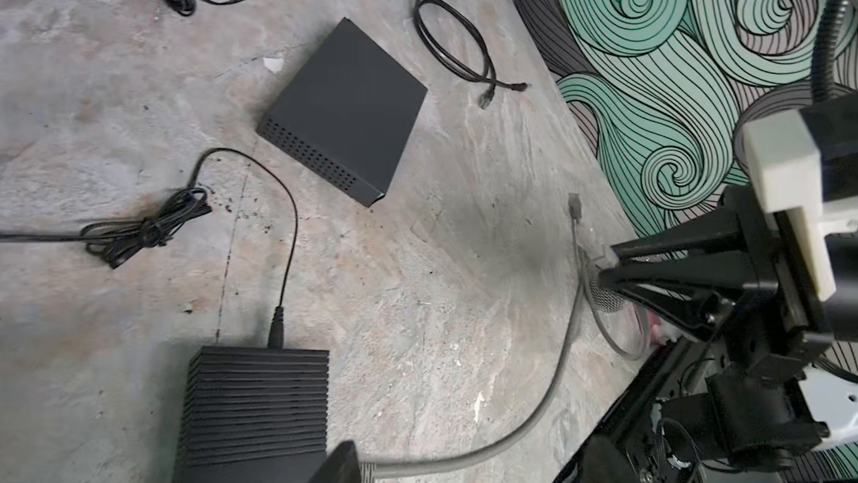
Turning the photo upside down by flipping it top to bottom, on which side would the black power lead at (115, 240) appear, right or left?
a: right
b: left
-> b
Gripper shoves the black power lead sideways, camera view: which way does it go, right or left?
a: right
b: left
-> b
